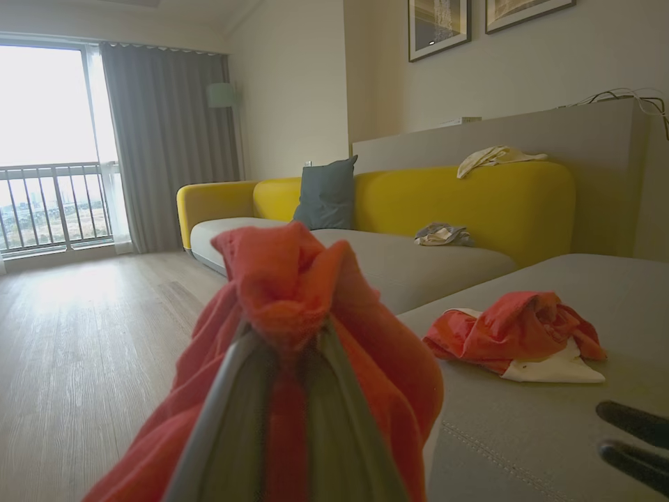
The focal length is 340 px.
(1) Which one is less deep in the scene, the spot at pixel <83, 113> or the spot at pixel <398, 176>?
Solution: The spot at pixel <398, 176>.
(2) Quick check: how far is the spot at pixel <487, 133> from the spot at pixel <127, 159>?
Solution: About 2.92 m.
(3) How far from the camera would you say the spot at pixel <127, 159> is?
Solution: About 2.90 m.
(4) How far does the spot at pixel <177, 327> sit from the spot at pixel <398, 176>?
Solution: About 1.25 m.
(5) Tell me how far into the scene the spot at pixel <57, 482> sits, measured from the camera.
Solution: About 0.71 m.
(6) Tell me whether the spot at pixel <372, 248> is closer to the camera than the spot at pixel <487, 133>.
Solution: Yes.
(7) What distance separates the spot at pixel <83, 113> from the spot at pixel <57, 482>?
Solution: About 3.14 m.
